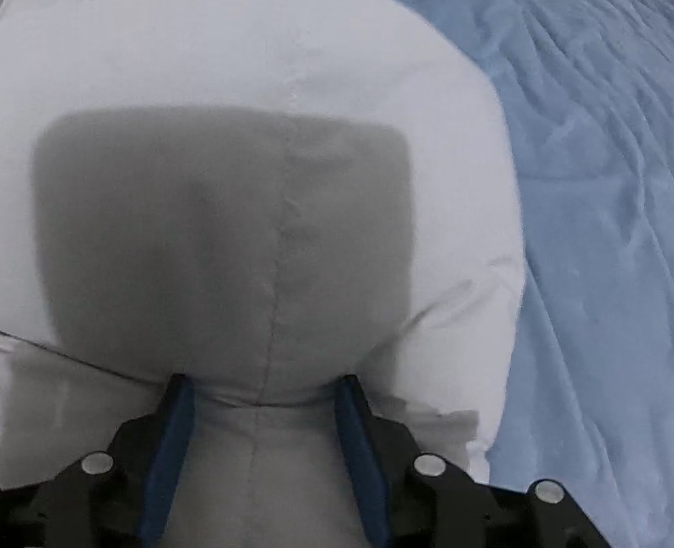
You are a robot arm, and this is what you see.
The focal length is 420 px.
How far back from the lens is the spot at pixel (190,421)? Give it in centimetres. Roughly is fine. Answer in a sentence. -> The camera is separated from the spot at pixel (190,421) by 10 cm.
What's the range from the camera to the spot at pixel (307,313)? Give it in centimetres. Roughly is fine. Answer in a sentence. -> The z-distance from the camera to the spot at pixel (307,313) is 11 cm.
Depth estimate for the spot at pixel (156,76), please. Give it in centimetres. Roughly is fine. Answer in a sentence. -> From where the picture was taken, the spot at pixel (156,76) is about 10 cm away.
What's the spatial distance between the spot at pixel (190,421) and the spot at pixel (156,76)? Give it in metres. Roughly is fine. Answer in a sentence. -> The vector from the spot at pixel (190,421) to the spot at pixel (156,76) has a length of 0.10 m.
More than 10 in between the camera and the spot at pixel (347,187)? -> no
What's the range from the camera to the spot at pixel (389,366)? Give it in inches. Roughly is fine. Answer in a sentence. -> In this image, the depth of the spot at pixel (389,366) is roughly 4 in.
